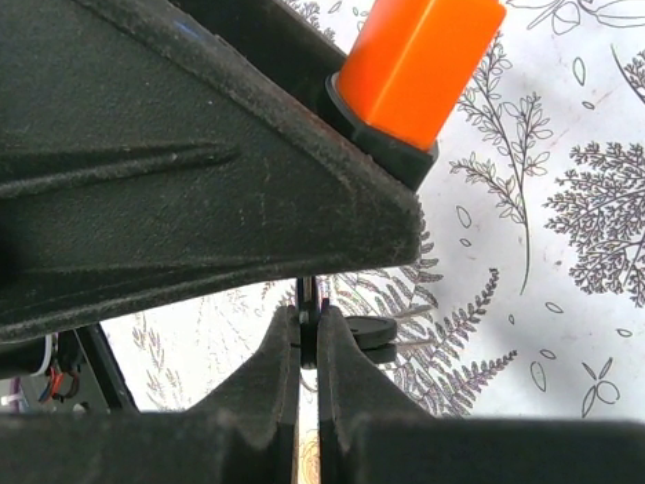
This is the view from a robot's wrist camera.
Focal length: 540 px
Is it point (440,80) or point (44,356) that's farther from the camera?
Answer: point (44,356)
Is it point (481,77) or point (375,350) that's farther from the camera?
Answer: point (481,77)
Is it point (578,190) or point (142,173) that's farther from the camera?
Answer: point (578,190)
Give the depth of point (50,368) relative to the camera. (Unit: millimeters)
Answer: 394
